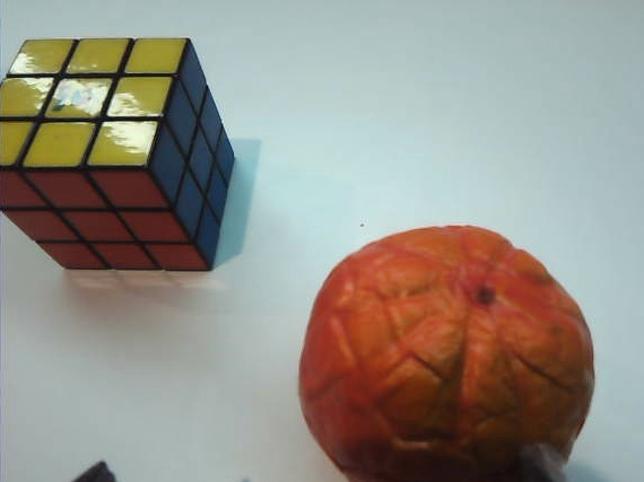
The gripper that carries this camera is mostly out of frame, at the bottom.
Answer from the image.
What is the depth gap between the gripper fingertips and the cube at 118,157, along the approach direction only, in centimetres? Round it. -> About 8 centimetres.
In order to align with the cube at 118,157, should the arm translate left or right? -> Left.
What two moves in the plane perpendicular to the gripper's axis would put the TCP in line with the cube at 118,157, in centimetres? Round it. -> Left: 6 centimetres, up: 3 centimetres.
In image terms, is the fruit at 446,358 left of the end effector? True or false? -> False.
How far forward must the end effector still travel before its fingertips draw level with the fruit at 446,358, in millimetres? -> About 10 millimetres.
